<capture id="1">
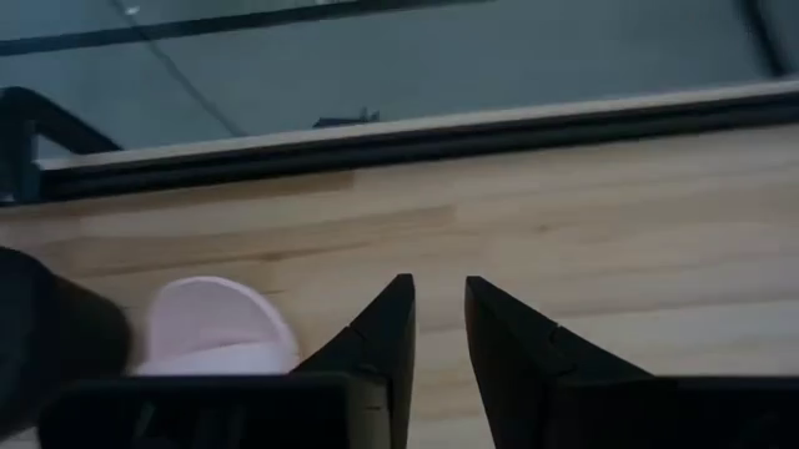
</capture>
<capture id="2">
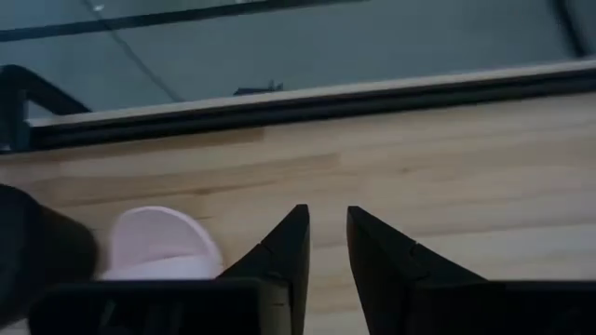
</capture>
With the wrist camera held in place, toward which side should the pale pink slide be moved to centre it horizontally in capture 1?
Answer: right
